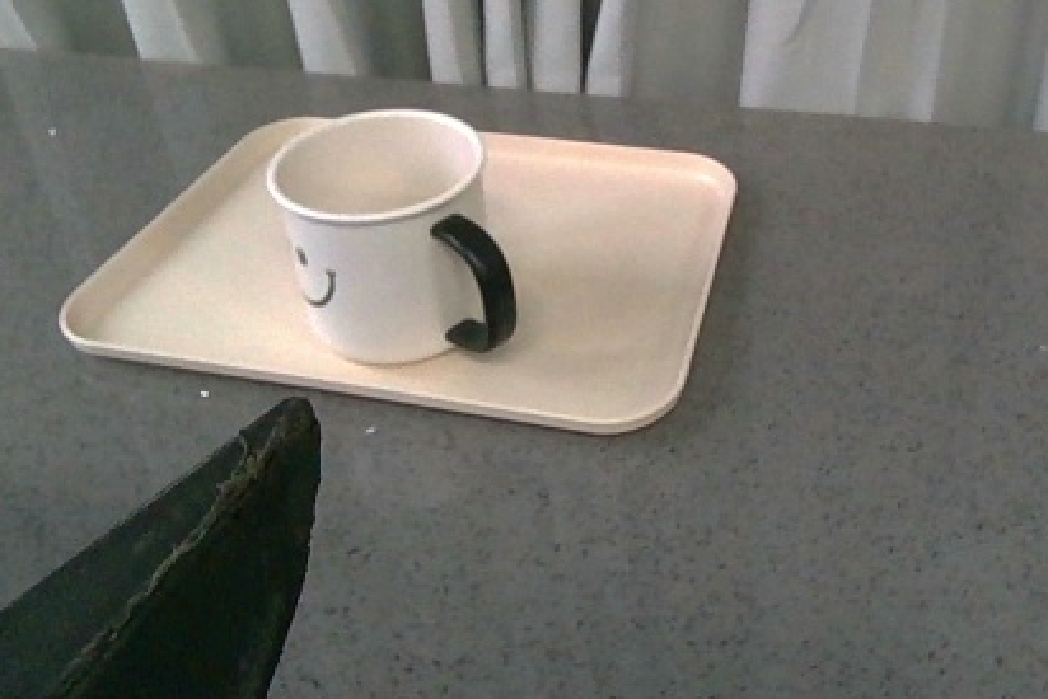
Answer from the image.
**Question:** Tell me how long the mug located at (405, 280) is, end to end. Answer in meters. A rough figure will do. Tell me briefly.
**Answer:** The actual length of the mug located at (405, 280) is close to 0.12 m.

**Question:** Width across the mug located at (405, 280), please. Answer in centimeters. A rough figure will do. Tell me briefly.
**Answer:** In reality, the mug located at (405, 280) is 8 cm wide.

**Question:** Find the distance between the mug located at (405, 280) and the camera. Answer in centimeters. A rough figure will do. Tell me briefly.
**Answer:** Looking through the camera, the mug located at (405, 280) is about 43 cm away.

